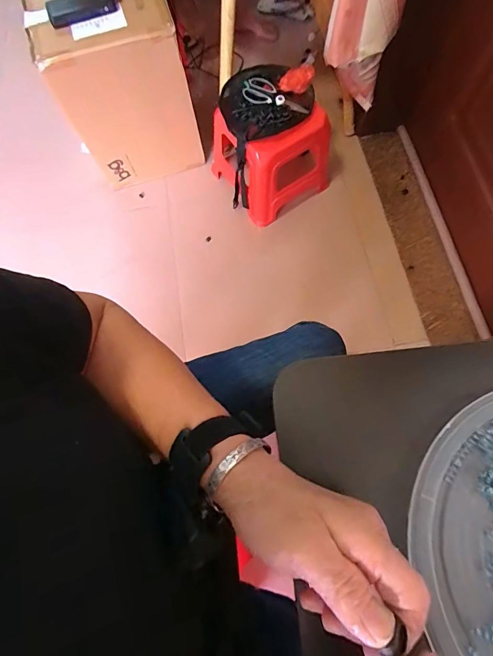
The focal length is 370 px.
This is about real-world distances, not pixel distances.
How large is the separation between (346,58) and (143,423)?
45.40 inches

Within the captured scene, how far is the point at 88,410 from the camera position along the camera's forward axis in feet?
1.173

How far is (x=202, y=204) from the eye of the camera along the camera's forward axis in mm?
1235

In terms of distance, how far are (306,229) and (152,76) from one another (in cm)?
62.7

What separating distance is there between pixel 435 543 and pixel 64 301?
13.37 inches

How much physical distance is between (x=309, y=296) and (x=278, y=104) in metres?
0.572

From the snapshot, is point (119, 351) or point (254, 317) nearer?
point (119, 351)

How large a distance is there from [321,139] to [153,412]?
1.002 metres

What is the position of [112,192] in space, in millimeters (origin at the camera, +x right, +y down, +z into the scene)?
(-474, -494, 1275)

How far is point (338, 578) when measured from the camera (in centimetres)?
19.1

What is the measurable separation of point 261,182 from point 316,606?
3.384 feet

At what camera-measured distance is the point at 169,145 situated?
1201mm

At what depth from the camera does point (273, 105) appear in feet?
3.172

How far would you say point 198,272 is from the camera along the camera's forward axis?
121.6cm

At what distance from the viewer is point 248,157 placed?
3.258 feet

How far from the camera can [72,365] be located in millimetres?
342

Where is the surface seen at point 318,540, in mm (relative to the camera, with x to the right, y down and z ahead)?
(37, 107, 196)

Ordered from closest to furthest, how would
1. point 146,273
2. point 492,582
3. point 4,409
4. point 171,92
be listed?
1. point 492,582
2. point 4,409
3. point 171,92
4. point 146,273

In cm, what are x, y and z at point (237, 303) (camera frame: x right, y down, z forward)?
(-2.8, -9.5, 121.5)

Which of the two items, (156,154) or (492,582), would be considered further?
(156,154)

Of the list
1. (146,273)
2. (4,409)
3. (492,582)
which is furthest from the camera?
(146,273)

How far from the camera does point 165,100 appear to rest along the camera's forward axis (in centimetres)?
103.7
